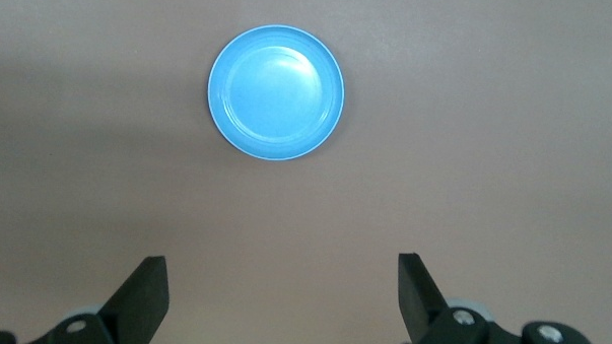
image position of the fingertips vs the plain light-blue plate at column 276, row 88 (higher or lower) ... lower
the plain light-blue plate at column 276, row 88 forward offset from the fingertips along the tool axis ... 434 millimetres
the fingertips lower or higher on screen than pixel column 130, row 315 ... higher
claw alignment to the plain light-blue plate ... left by 34 millimetres; up by 54 millimetres
